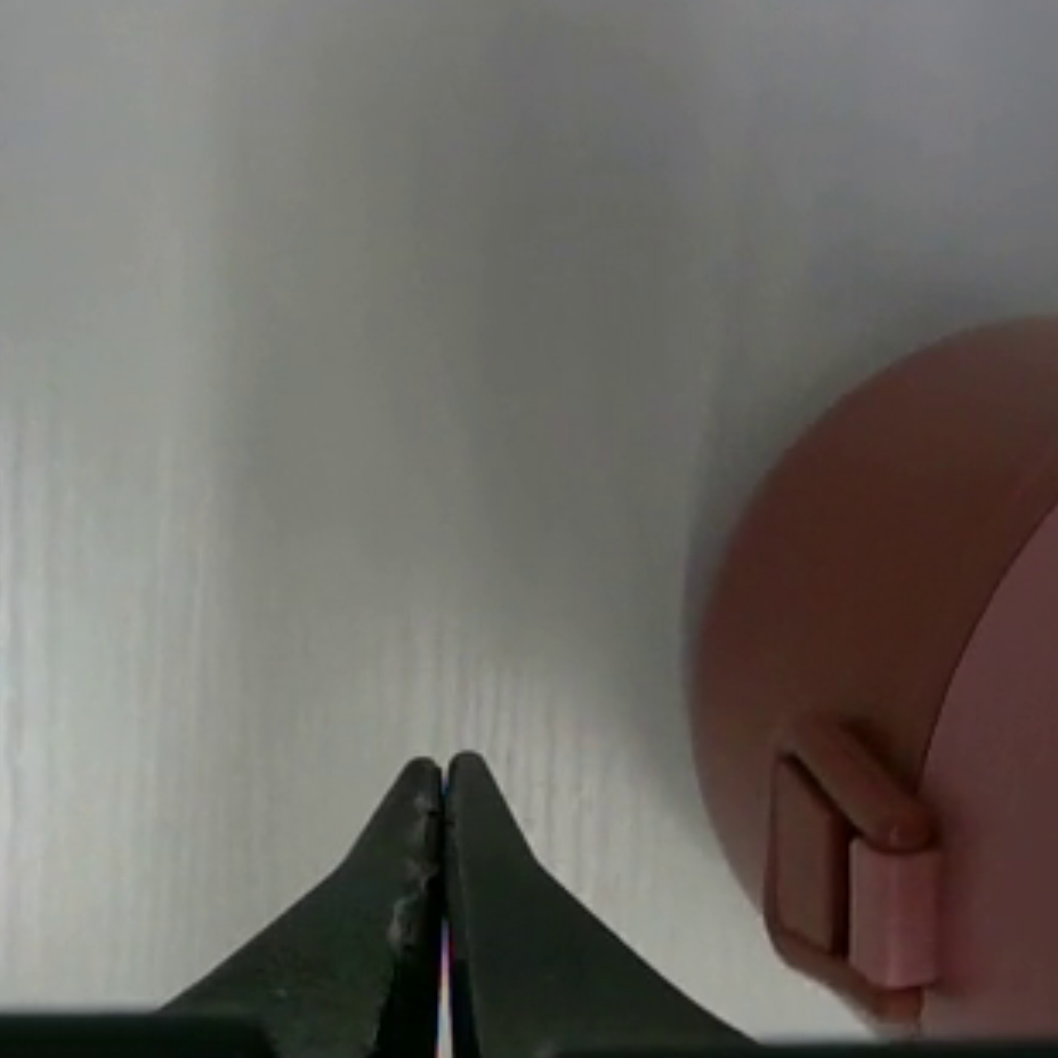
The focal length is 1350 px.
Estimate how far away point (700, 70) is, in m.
0.247
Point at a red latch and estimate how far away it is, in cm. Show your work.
Location: (857, 867)
Opposite edges: (850, 969), (859, 740)
Size in pixels = sqrt((859 - 850)^2 + (969 - 740)^2) = 229 px
True size: about 3.0 cm
Depth = focal length * true size / size in pixels = 1350 * 3.0 / 229 = 17.7 cm
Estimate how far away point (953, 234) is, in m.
0.263
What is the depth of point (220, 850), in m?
0.259
